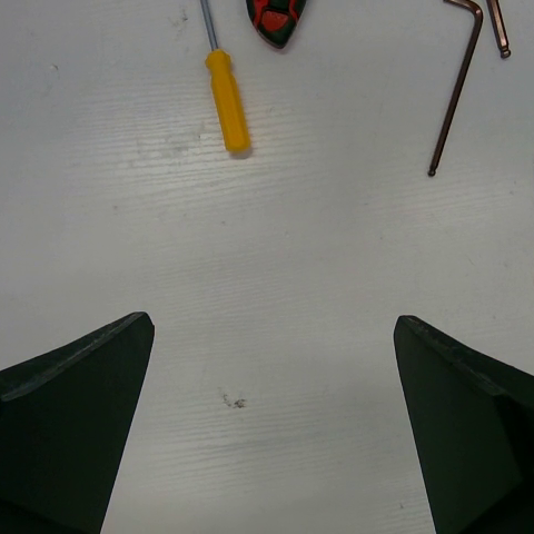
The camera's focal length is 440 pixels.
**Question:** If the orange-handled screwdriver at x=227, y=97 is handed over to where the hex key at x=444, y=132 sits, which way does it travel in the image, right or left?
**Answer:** right

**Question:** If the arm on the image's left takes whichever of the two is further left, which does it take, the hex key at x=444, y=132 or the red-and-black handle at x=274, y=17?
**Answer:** the red-and-black handle

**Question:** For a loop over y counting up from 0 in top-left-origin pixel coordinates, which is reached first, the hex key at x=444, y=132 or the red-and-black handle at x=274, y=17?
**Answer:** the red-and-black handle

